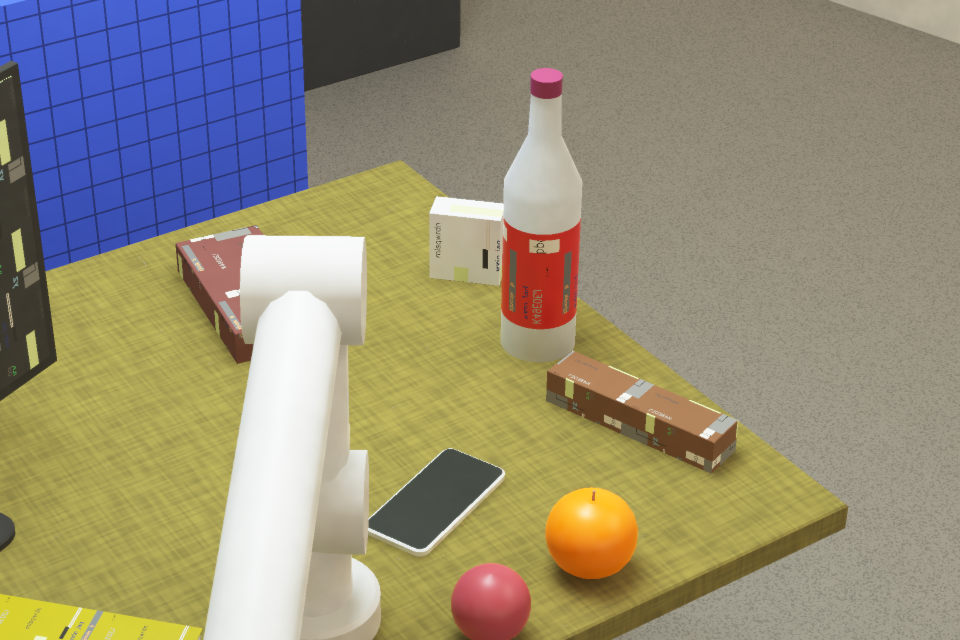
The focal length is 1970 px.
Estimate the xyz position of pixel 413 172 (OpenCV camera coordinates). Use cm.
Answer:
(-7.7, -17.2, 229.1)

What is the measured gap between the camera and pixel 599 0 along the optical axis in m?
4.17

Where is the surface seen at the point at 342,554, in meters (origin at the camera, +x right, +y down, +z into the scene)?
(-0.111, 0.189, 1.589)

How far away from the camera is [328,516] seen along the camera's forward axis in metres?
1.54

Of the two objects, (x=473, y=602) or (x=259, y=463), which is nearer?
(x=259, y=463)

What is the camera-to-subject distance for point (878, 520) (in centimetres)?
274.9

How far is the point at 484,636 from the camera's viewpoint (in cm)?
160.4

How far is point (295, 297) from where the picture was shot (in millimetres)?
1467

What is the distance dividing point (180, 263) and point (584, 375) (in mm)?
475

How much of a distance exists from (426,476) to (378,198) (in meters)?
0.52

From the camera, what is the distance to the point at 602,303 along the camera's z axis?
10.495 feet

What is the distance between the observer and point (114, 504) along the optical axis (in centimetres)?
178.1

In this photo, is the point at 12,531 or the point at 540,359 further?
the point at 540,359

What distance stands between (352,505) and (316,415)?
0.491ft

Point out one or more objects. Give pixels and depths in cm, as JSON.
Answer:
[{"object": "bottle", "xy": [541, 234], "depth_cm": 189.1}, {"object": "phone", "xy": [434, 502], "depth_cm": 177.6}]

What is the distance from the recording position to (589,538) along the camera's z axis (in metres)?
1.66

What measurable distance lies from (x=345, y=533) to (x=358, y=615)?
0.10m

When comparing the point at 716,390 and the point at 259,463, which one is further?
the point at 716,390
